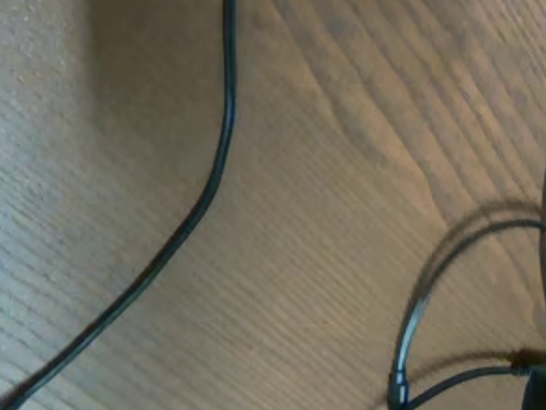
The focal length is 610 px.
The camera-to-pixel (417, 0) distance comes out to 10.7in.
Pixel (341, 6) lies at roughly 10.2in from the camera.
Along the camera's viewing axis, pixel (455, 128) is 11.7in out.
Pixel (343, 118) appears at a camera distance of 10.7in.
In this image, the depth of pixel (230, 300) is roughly 10.8in.
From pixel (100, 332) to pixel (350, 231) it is 4.8in.
